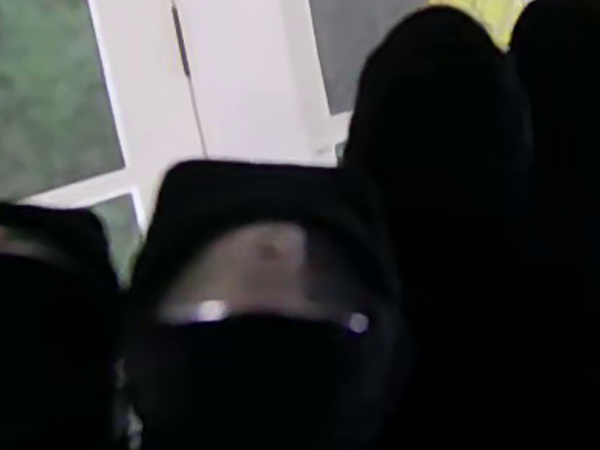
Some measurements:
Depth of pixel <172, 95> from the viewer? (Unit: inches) 18.0 inches.
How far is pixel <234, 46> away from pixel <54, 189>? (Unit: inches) 5.0 inches.
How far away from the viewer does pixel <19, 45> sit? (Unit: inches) 16.1 inches.
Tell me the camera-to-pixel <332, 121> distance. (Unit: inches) 20.6 inches.
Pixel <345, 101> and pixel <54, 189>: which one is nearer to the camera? Pixel <54, 189>.
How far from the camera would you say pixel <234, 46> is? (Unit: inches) 18.6 inches.
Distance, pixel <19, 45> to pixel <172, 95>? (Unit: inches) 3.3 inches.
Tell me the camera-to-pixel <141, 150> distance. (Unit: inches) 17.9 inches.
